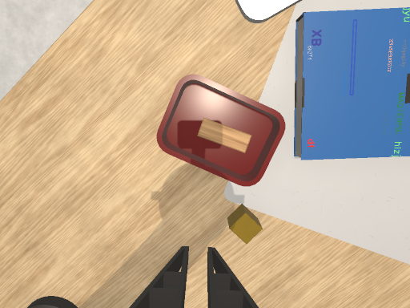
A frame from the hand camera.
Estimate depth: the tray at (224, 114).
Answer:
The depth at the tray at (224, 114) is 32.6 cm.
Estimate the camera's range to the book at (352, 84).
Answer:
The depth at the book at (352, 84) is 29.5 cm.
Tell me the distance between the camera and the block at (224, 134).
Answer:
In this image, the depth of the block at (224, 134) is roughly 31.5 cm.
Let me know the depth of the point at (398, 31).
Answer:
From the lens, the point at (398, 31) is about 28.6 cm away.
What's the depth of the point at (402, 260) in this frame?
Answer:
The distance from the camera to the point at (402, 260) comes out to 35.8 cm.
Which has the larger depth value, the point at (73, 205) or the point at (378, 128)?
Answer:
Between the point at (73, 205) and the point at (378, 128), the object deeper in the scene is the point at (73, 205).
camera to the point at (234, 35) distance pls
Answer:
The distance from the camera to the point at (234, 35) comes out to 31.4 cm.
